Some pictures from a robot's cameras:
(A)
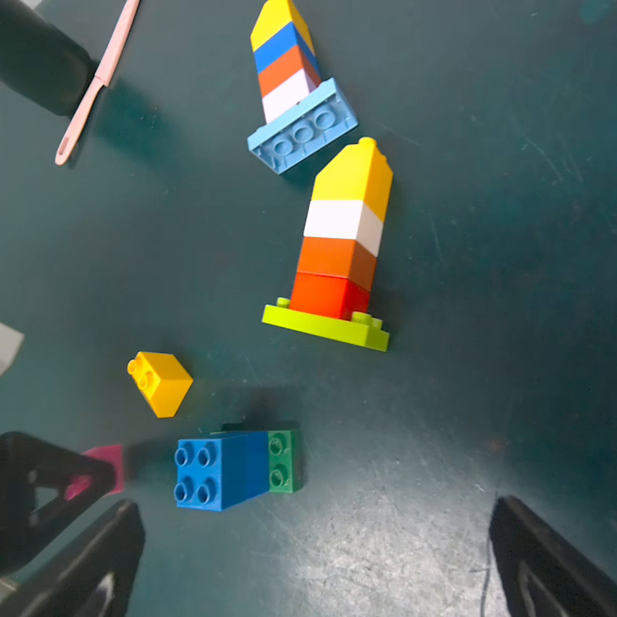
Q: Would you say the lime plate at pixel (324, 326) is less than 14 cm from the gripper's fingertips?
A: yes
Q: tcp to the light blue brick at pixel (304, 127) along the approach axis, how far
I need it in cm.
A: 19.2
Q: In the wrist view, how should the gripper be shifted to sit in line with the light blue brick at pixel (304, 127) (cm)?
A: left 0.3 / up 8.6
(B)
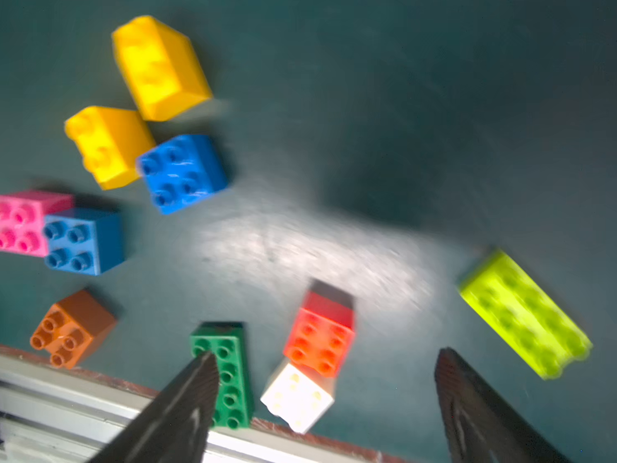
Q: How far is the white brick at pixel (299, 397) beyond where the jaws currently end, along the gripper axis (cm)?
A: 4.1
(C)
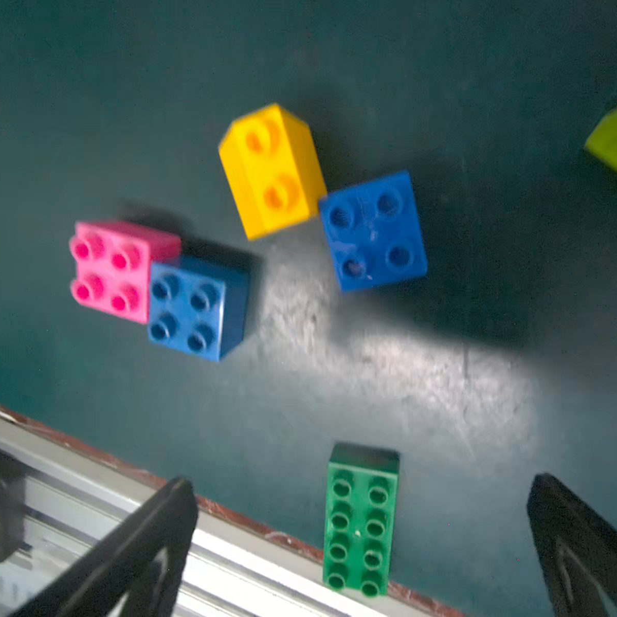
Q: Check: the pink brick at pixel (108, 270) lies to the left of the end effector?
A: yes
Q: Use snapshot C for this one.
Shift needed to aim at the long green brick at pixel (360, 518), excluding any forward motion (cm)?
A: right 0.3 / down 6.5
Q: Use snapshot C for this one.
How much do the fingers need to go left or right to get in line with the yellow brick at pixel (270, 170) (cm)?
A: left 2.7
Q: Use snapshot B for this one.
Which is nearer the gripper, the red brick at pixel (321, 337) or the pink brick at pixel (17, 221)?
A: red brick
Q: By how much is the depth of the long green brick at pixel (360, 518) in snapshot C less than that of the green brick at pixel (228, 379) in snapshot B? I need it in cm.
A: 2.4
